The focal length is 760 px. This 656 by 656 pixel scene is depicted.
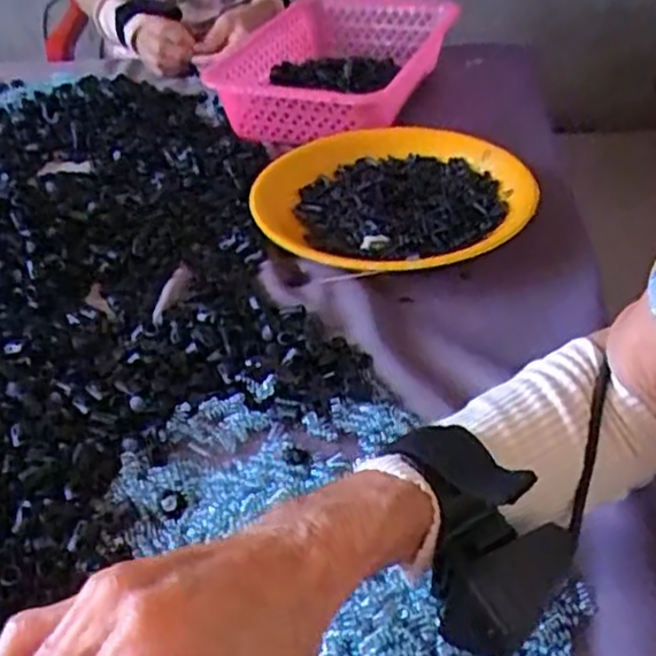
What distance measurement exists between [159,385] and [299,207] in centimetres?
24.4

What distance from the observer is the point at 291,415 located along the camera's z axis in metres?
0.500

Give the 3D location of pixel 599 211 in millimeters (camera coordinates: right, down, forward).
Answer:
(599, -256, 1670)

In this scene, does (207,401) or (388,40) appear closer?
(207,401)

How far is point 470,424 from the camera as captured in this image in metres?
0.350

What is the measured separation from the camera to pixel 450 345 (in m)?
0.568

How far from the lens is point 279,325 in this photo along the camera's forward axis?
1.846 ft

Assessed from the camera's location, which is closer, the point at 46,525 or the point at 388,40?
the point at 46,525

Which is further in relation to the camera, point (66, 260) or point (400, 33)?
point (400, 33)

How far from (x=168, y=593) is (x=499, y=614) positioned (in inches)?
5.44

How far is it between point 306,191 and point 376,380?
255 millimetres

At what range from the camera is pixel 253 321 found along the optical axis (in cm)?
56.8

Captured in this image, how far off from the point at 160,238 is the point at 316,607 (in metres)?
0.471

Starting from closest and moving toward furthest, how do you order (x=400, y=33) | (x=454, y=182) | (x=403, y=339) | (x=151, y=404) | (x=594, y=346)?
(x=594, y=346) < (x=151, y=404) < (x=403, y=339) < (x=454, y=182) < (x=400, y=33)

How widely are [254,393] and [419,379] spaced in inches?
4.61

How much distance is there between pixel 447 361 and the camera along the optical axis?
55.6cm

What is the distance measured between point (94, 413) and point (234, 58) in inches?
20.14

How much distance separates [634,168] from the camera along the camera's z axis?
5.426 ft

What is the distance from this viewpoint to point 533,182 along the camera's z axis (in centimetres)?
67.5

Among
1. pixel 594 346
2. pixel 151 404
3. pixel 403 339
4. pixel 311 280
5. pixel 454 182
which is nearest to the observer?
pixel 594 346

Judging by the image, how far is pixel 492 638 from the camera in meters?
0.293

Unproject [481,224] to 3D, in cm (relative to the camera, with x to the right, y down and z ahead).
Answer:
(13.1, -8.8, 64.5)

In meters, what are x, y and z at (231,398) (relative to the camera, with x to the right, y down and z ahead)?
(-0.066, 0.048, 0.519)
